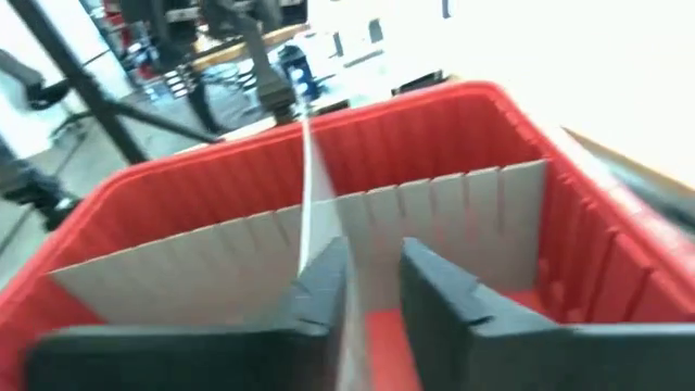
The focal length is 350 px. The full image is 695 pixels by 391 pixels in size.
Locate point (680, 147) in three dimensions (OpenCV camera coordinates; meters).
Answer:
(0.474, -0.064, 0.494)

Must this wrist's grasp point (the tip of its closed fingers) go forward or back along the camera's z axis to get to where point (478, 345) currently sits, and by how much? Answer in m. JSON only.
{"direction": "back", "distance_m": 0.060}

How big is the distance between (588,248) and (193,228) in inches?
19.28

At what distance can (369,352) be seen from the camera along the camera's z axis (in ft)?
1.264

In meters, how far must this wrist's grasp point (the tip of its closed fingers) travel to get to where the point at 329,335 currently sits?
0.055

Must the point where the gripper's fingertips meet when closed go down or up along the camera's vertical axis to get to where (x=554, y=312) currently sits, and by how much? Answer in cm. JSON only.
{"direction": "down", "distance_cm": 10.5}

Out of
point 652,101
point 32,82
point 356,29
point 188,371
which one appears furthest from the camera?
point 32,82

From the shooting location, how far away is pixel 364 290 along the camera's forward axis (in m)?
0.416

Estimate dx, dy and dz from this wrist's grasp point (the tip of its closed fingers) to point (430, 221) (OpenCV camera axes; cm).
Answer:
(7.7, 1.0, 25.4)

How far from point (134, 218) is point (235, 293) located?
201 millimetres

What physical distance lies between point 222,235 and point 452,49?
0.930 meters

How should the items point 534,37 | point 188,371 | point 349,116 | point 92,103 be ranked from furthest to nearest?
1. point 534,37
2. point 92,103
3. point 349,116
4. point 188,371

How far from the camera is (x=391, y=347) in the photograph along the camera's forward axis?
1.278 ft

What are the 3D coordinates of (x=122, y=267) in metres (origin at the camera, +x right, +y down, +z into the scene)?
(-0.246, 0.083, 0.387)

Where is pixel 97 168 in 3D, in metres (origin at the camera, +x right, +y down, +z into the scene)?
(-2.084, -0.202, 2.944)

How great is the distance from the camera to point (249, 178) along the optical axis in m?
0.485

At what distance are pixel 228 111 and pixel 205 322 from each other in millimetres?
2592

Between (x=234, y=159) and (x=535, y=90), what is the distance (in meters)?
0.619

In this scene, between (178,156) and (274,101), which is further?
(274,101)

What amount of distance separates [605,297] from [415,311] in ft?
0.855

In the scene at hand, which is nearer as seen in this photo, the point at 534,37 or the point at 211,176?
the point at 211,176

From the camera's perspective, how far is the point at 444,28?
122.7 cm

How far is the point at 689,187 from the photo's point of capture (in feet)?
1.446

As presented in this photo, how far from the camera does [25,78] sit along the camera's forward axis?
3.469 meters

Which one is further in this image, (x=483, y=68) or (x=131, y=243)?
(x=483, y=68)

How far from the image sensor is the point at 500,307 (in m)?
0.064

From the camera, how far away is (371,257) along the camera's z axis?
1.286 ft
